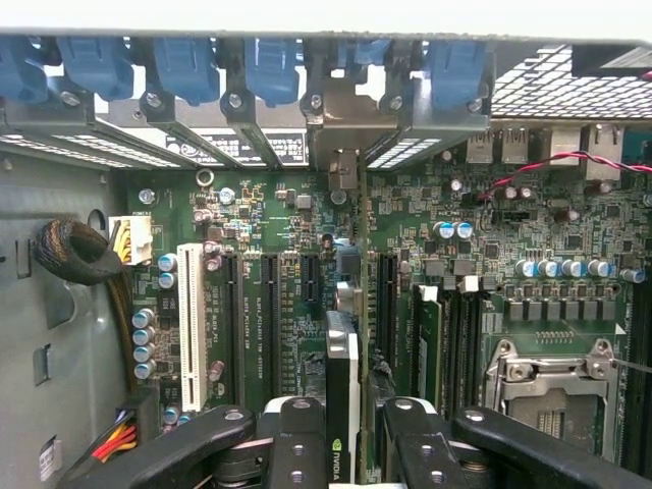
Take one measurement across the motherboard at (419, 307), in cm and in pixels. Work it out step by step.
Physical size ~ 27.4 cm
Opposite edges: (135, 329), (634, 292)
Size in the image = sqrt((634 - 135)**2 + (329 - 292)**2) = 500 px
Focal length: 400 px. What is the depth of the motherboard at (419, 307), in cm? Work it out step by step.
Distance = focal length * physical size / size in the image = 400 * 27.4 / 500 = 21.9 cm
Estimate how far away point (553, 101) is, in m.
0.151
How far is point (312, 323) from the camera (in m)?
0.217
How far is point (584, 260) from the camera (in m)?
0.218
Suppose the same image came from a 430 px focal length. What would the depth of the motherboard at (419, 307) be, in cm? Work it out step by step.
Distance = focal length * physical size / size in the image = 430 * 27.4 / 500 = 23.6 cm
